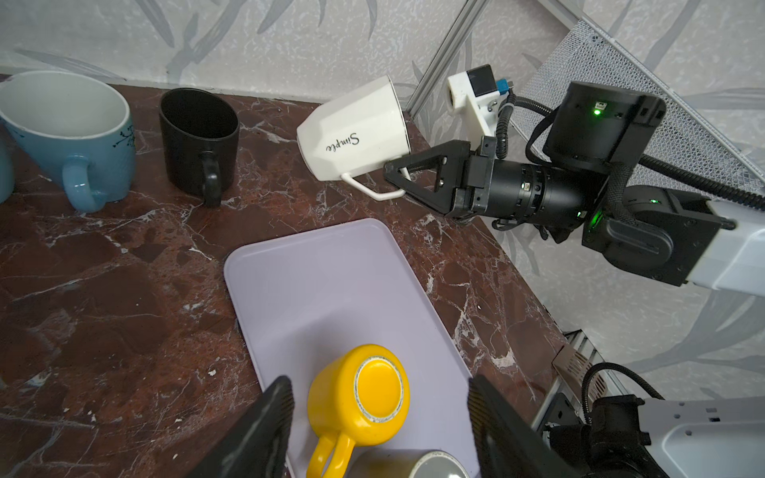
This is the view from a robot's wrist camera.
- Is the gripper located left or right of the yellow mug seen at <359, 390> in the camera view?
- Right.
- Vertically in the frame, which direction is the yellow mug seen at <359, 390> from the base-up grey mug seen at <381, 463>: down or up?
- Up.
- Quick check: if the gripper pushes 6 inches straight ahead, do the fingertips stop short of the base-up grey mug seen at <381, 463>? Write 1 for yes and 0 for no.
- 0
